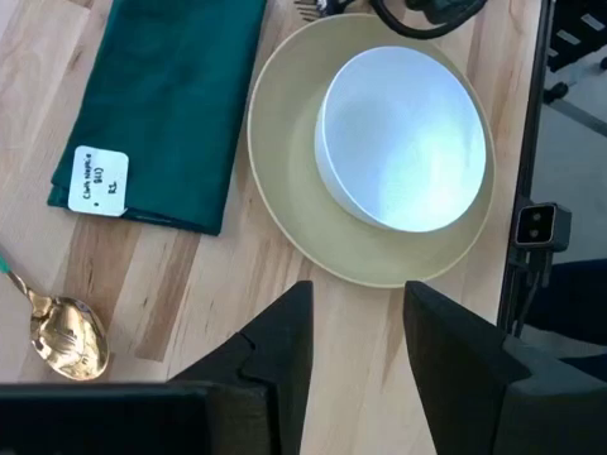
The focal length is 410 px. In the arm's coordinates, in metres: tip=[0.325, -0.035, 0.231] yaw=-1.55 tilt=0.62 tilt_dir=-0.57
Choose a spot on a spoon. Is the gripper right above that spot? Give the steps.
Spoon: pixel (66, 339)
Where the gripper would land: (231, 298)
Gap right in the picture: about -0.113 m
Gap up in the picture: about -0.028 m
Picture right, in the arm's axes = (cos(yaw), sin(yaw)) = (cos(-1.55), sin(-1.55)) = (0.021, -1.000)
Picture up, in the arm's axes = (-sin(yaw), cos(yaw)) = (1.000, 0.021)
Move = gap right * picture right + gap up * picture up = -0.113 * (0.021, -1.000) + (-0.028) * (1.000, 0.021) = (-0.030, 0.112) m
Target = tip + move = (0.325, -0.035) + (-0.030, 0.112) = (0.295, 0.077) m
Distance to move = sqrt((-0.030)^2 + 0.112^2) = 0.116 m
Lined up (within 0.02 m)? 0.116 >= 0.02, so no
